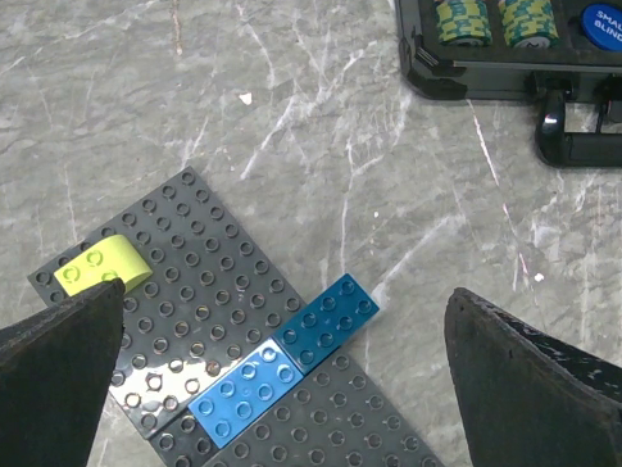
Which object, the case handle at (611, 141) or the yellow-green brick at (101, 267), has more distance to the camera?
The case handle.
What's the 3D distance the spot at pixel (487, 5) to the case handle at (611, 141)? A rough figure will do.
6 inches.
The spot at pixel (485, 116) is how far from the camera? A rough figure will do.
18 inches.
Work out whether the spot at pixel (487, 5) or the spot at pixel (486, 334) is the more distant one.
The spot at pixel (487, 5).
depth of the spot at pixel (155, 51)
A rough figure will do.
17 inches.
Depth estimate for the spot at pixel (266, 137), please. A rough figure will do.
17 inches.
